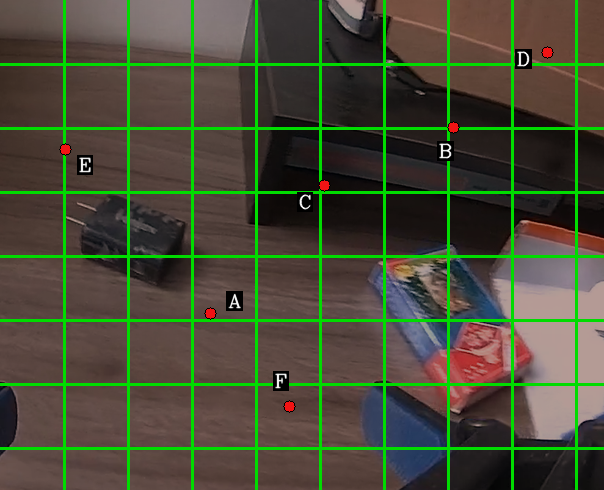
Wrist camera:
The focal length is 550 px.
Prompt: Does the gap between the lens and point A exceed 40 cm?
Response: no

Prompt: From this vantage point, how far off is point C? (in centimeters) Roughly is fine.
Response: ~36 cm

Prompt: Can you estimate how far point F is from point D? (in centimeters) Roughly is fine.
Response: ~29 cm

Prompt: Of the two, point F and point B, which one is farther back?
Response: point B

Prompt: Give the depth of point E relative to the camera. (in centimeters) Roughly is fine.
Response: ~32 cm

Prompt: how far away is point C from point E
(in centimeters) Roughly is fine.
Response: ~17 cm

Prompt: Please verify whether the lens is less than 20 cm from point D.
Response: no

